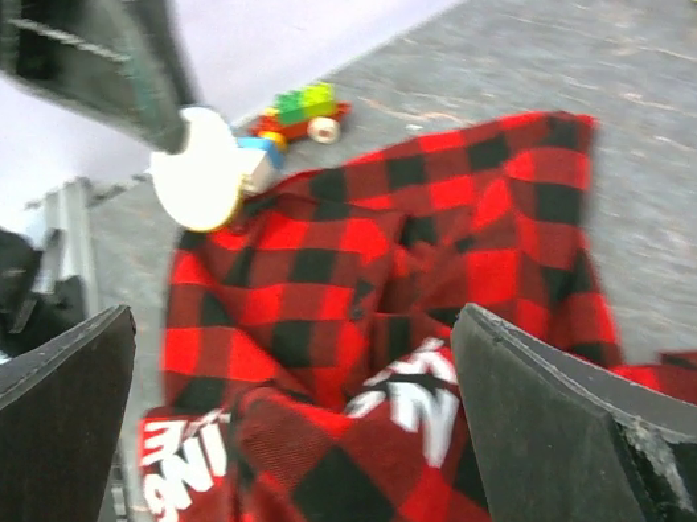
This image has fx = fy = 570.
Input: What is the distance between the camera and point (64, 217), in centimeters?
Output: Approx. 70.4 cm
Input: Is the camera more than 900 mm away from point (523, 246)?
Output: No
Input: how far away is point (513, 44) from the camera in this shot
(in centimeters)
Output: Approx. 65.8 cm
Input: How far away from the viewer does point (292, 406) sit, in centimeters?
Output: Approx. 21.7 cm
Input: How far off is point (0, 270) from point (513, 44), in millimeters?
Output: Approx. 576 mm
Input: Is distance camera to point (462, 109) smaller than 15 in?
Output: No
